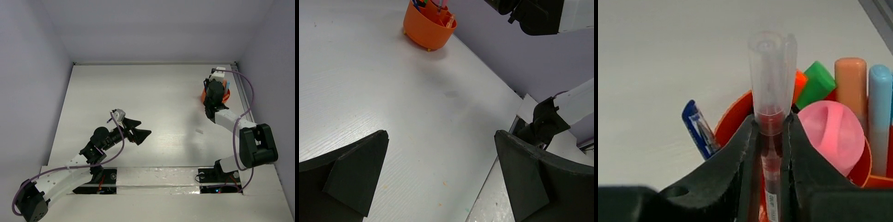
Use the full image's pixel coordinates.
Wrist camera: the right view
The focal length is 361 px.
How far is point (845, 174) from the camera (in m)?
0.19
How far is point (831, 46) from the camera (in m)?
0.43
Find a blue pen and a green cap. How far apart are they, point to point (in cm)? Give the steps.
Blue pen: pixel (697, 125), depth: about 22.4 cm
Green cap: pixel (817, 80), depth: about 26.3 cm
Difference in the image plane: about 8.3 cm
Depth difference = 26.3 - 22.4 = 3.9 cm
Total distance = sqrt(difference in the image plane^2 + depth difference^2) = sqrt(8.3^2 + 3.9^2) = 9.2 cm
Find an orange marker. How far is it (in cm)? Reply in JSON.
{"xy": [852, 88], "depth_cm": 26.3}
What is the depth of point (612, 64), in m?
0.38
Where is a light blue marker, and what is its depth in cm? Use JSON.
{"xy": [881, 106], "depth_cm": 25.2}
